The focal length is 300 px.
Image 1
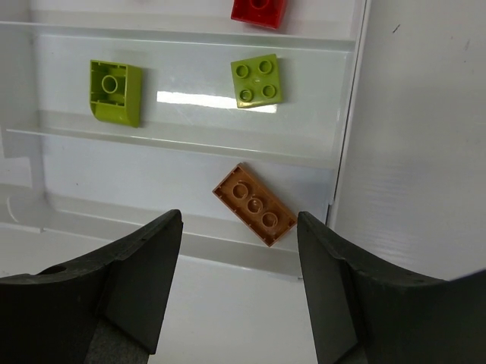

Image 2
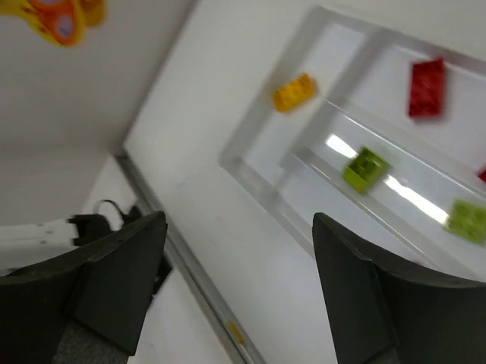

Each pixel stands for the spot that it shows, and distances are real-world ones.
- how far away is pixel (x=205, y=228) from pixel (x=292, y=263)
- Approx. 183 millimetres.
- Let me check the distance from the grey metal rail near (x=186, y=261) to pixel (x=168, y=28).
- Approx. 517 millimetres.
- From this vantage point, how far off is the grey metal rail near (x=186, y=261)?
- Approx. 537 millimetres.
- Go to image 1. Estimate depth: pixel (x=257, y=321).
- Approx. 274 millimetres.
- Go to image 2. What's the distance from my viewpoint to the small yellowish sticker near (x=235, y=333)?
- Approx. 440 millimetres.
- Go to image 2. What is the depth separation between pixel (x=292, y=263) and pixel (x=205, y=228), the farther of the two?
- Approx. 119 millimetres.
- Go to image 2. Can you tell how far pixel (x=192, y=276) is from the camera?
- Approx. 522 millimetres.
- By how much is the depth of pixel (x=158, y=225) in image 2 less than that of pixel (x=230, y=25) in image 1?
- 77 millimetres.
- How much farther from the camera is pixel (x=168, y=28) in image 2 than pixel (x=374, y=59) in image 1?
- 467 millimetres.
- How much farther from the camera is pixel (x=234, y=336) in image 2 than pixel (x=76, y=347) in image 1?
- 374 millimetres.
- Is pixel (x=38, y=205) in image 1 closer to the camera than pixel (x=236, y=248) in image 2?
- Yes.
